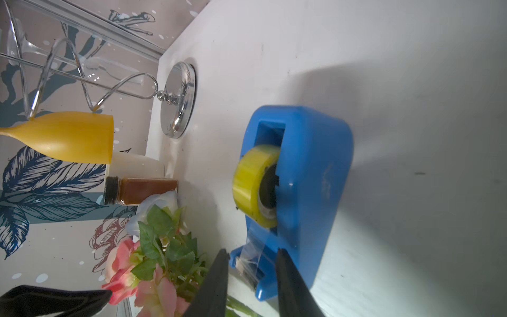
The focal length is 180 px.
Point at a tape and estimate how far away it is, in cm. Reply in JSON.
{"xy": [256, 180], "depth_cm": 9.5}
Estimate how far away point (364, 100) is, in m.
0.12
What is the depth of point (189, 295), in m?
0.18
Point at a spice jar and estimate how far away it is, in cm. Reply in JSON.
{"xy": [127, 190], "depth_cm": 28.8}
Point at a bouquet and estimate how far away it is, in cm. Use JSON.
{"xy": [164, 284], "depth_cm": 17.9}
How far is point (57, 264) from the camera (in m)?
0.53
